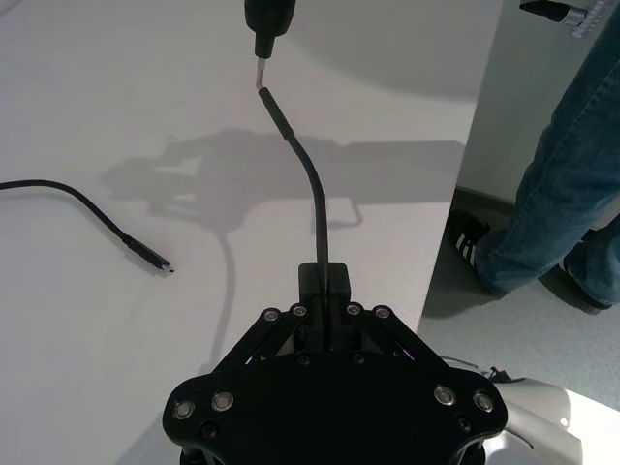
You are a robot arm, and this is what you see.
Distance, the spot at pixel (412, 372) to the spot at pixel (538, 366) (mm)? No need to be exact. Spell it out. One thousand two hundred seventeen millimetres
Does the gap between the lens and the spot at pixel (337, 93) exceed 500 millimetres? No
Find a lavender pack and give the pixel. Not found
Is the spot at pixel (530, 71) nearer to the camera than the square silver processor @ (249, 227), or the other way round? No square silver processor in view
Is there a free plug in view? Yes
